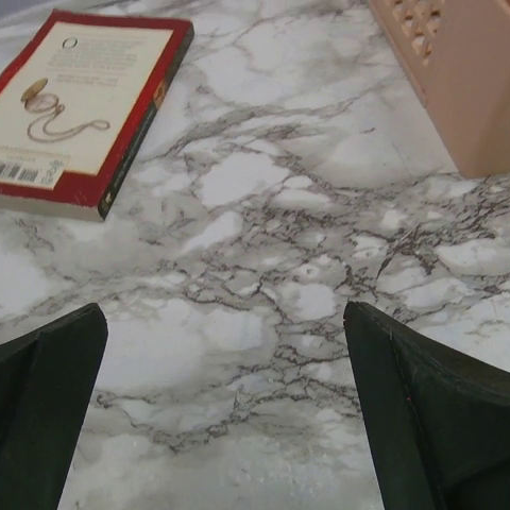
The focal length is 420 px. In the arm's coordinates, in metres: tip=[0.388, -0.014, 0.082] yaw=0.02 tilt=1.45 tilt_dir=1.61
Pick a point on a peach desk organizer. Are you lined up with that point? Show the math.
Peach desk organizer: pixel (492, 66)
Where the gripper would land, going straight down: (248, 371)
Offset right in the image ≈ 0.128 m
Offset up in the image ≈ 0.120 m
Image right, in the arm's axes = (cos(yaw), sin(yaw)) = (cos(0.02), sin(0.02)) = (1.000, 0.020)
Image up, in the arm's axes = (-sin(yaw), cos(yaw)) = (-0.020, 1.000)
Move = offset right × image right + offset up × image up = 0.128 × (1.000, 0.020) + 0.120 × (-0.020, 1.000) = (0.126, 0.123) m
New position = tip + move = (0.388, -0.014) + (0.126, 0.123) = (0.514, 0.109) m
Distance to move = √(0.126² + 0.123²) = 0.176 m
Lined up (within 0.02 m)? 0.176 ≥ 0.02, so no
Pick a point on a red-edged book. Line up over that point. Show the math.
Red-edged book: pixel (48, 142)
Where the gripper would land, going straight down: (248, 371)
Offset right in the image ≈ -0.135 m
Offset up in the image ≈ 0.159 m
Image right, in the arm's axes = (cos(yaw), sin(yaw)) = (cos(0.02), sin(0.02)) = (1.000, 0.020)
Image up, in the arm's axes = (-sin(yaw), cos(yaw)) = (-0.020, 1.000)
Move = offset right × image right + offset up × image up = -0.135 × (1.000, 0.020) + 0.159 × (-0.020, 1.000) = (-0.138, 0.156) m
New position = tip + move = (0.388, -0.014) + (-0.138, 0.156) = (0.250, 0.142) m
Distance to move = √((-0.138)² + 0.156²) = 0.208 m
Lined up before moving (within 0.02 m)? 0.208 ≥ 0.02, so no
